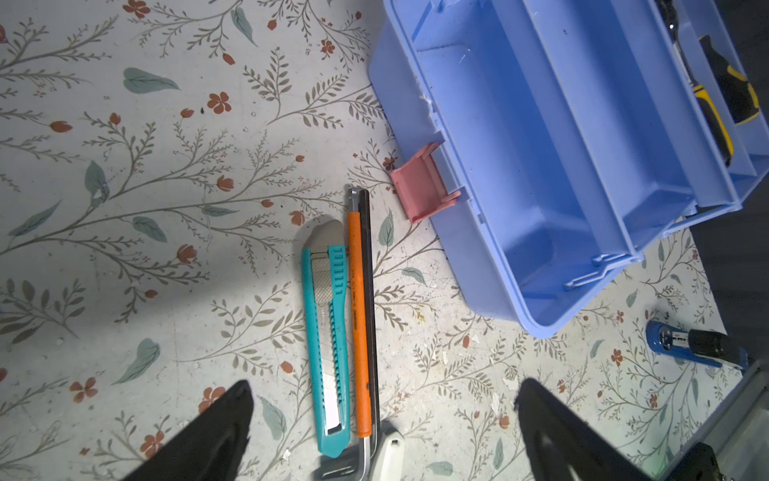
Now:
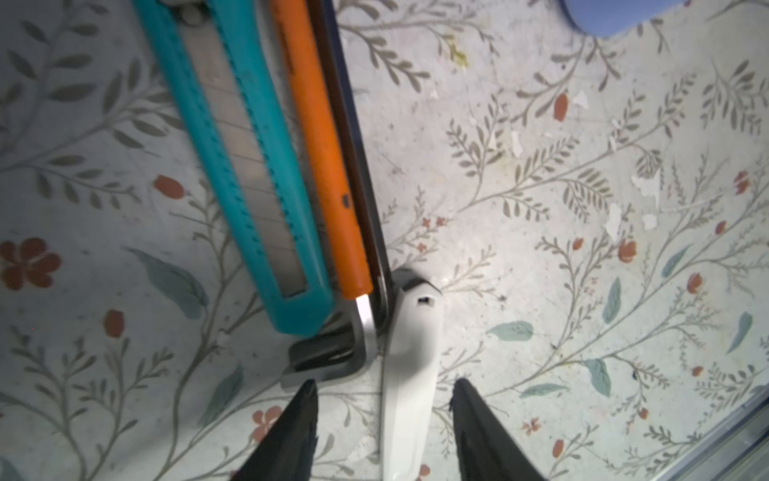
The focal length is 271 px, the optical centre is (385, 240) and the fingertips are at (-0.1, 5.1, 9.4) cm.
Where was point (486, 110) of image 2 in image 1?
[431, 340]
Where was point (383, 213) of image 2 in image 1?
[380, 388]
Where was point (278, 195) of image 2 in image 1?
[337, 378]
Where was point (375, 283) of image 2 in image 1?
[372, 428]
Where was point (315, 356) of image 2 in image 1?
[334, 471]
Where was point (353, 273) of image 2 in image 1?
[364, 422]
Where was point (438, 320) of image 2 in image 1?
[401, 455]
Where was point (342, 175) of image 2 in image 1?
[366, 370]
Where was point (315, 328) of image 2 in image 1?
[339, 453]
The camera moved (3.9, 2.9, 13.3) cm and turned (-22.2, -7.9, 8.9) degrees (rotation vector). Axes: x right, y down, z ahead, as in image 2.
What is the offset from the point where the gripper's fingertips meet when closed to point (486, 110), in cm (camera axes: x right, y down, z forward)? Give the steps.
Match in image 1: (431, 340)
Lens distortion: small, but non-square pixels can throw off triangulation
Depth by eye ~ 11.2 cm
Right of the camera ~ 4.2 cm
Down from the camera ~ -5.0 cm
From the fingertips = (right, down, depth) - fingertips = (4.2, -5.0, 11.2) - (-0.1, 5.1, 9.4) = (4.3, -10.1, 1.8) cm
Would closing now pinch that exact spot? no
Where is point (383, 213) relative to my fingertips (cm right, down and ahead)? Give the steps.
Match in image 1: (380, 388)
Lens distortion: small, but non-square pixels can throw off triangulation
Depth by eye ~ 10.9 cm
Right of the camera = (x - centre x) * depth / focal length = (383 - 385) * 10.9 / 271 = -0.1 cm
Down from the camera = (y - centre y) * depth / focal length = (213 - 240) * 10.9 / 271 = -1.1 cm
From the fingertips = (right, down, depth) - fingertips = (-0.1, -1.1, 10.9) - (-0.1, 5.1, 9.4) = (0.0, -6.2, 1.5) cm
Would closing now pinch that exact spot? no
